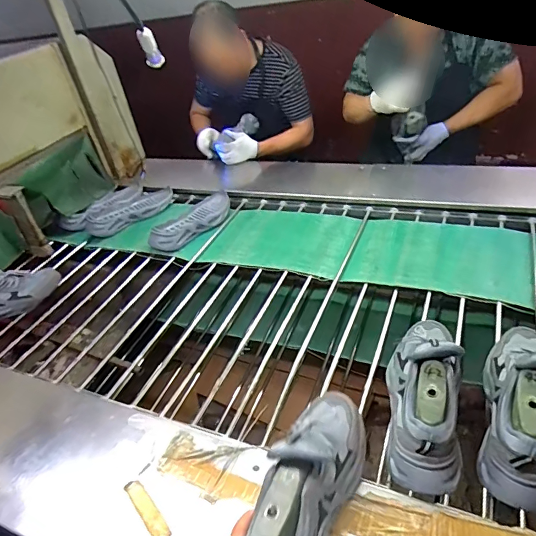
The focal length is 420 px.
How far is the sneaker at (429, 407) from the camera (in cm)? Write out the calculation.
Edges: (428, 319), (425, 495)
Real size parallel to the image plane ≈ 28.2 cm
Size in the image = √((428 - 425)² + (495 - 319)²) = 176 px
Distance = focal length · real size / size in the image = 420 · 28.2 / 176 = 67.3 cm
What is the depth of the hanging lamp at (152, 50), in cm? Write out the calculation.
Edges: (139, 29), (158, 69)
Real size parallel to the image plane ≈ 13.5 cm
Size in the image = √((158 - 139)² + (69 - 29)²) = 44 px
Distance = focal length · real size / size in the image = 420 · 13.5 / 44 = 128.9 cm
